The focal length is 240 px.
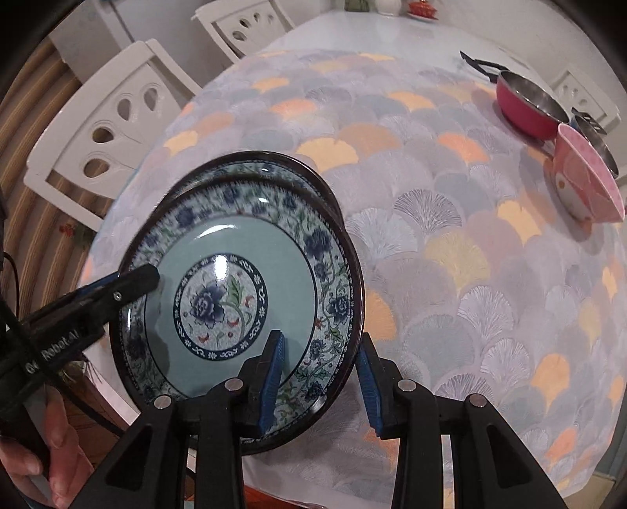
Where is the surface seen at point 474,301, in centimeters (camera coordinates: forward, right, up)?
(14.6, 11.4, -1.7)

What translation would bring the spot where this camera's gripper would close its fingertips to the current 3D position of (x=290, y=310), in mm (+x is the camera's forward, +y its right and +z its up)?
(1, -15, 19)

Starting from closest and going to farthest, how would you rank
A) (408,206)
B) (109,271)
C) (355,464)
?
(355,464) → (408,206) → (109,271)

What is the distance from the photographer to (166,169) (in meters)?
0.220

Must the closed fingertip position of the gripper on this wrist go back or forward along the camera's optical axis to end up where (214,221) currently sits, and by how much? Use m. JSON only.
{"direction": "forward", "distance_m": 0.022}

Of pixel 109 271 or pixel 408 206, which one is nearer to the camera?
pixel 408 206

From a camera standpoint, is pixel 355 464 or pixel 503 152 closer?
pixel 355 464

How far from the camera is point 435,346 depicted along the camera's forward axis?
0.141 metres

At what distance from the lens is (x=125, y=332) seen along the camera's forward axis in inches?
4.97

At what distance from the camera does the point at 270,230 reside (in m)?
0.145

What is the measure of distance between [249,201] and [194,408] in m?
0.125

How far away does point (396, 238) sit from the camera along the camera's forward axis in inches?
6.52

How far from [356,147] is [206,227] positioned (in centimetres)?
14.6

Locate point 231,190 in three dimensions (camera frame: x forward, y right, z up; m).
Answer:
(0.149, -0.057, 0.059)

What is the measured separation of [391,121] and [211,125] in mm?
210

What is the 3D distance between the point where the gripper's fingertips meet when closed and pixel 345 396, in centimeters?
4.4

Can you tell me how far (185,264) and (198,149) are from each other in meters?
0.160

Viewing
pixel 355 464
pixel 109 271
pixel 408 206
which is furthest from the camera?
pixel 109 271

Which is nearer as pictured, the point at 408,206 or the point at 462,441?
the point at 462,441

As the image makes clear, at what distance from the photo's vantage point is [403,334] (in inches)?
5.76

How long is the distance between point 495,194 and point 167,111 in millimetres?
547

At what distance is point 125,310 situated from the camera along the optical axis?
13.2 centimetres

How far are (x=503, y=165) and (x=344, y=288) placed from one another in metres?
0.227

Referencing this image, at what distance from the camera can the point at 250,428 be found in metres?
0.063

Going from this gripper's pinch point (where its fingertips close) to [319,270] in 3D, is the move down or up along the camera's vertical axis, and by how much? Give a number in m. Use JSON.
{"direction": "up", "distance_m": 0.040}

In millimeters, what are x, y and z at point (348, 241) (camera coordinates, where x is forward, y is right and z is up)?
(124, 17, 19)

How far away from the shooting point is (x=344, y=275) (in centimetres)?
12.4
